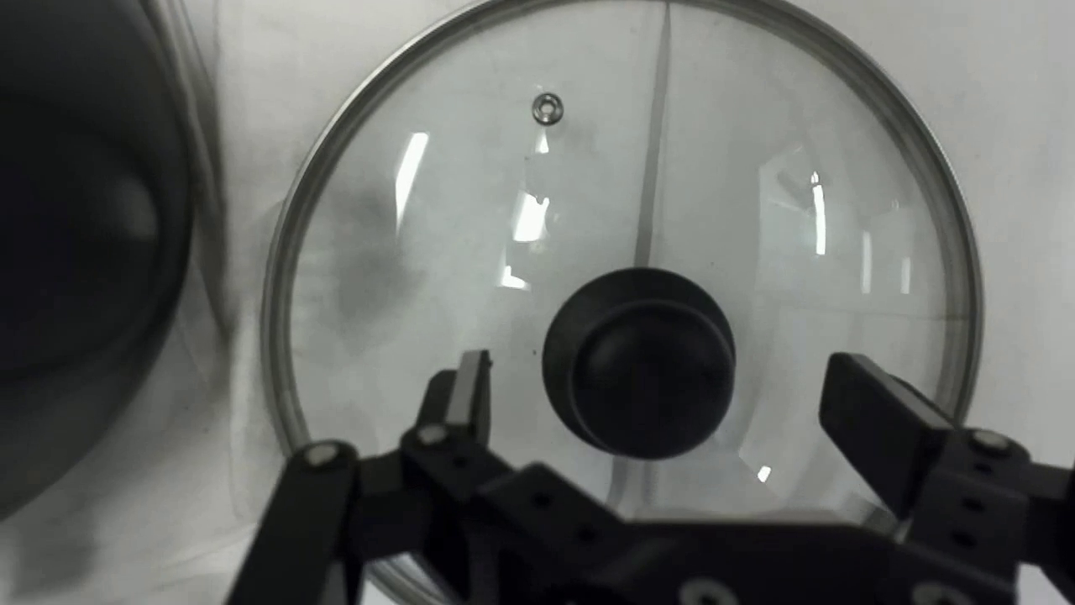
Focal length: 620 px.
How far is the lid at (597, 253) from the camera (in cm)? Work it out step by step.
Physical size: about 23.7 cm
Endpoints: (275, 241), (977, 269)
Apparent size = sqrt((977 - 275)^2 + (269 - 241)^2) = 703 px
Depth = focal length * physical size / apparent size = 620 * 23.7 / 703 = 20.9 cm
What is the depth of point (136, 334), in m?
0.207
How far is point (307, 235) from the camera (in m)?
0.212
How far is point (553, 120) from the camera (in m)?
0.207
